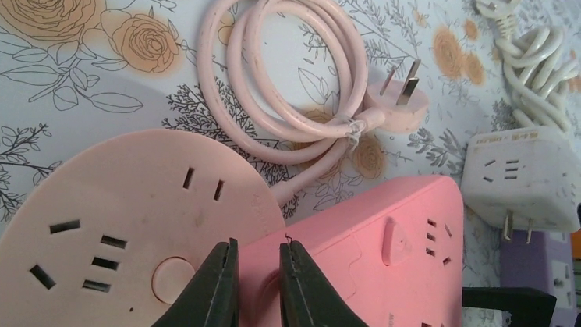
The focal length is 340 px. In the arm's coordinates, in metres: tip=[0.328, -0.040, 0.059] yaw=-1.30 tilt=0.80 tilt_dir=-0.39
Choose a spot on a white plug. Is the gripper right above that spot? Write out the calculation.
White plug: at (522, 167)
Where the gripper would land: (258, 260)
Gap right in the picture ≈ 0.223 m
Gap up in the picture ≈ 0.036 m
Picture right, in the arm's axes = (cos(yaw), sin(yaw)) = (cos(-1.30), sin(-1.30)) = (0.267, -0.964)
Picture up, in the arm's axes = (-sin(yaw), cos(yaw)) = (0.964, 0.267)
Move = gap right × picture right + gap up × picture up = 0.223 × (0.267, -0.964) + 0.036 × (0.964, 0.267) = (0.094, -0.205) m
New position = tip + move = (0.328, -0.040) + (0.094, -0.205) = (0.422, -0.245) m
Distance to move = √(0.094² + (-0.205)²) = 0.226 m
Lined up (within 0.02 m)? 0.226 ≥ 0.02, so no
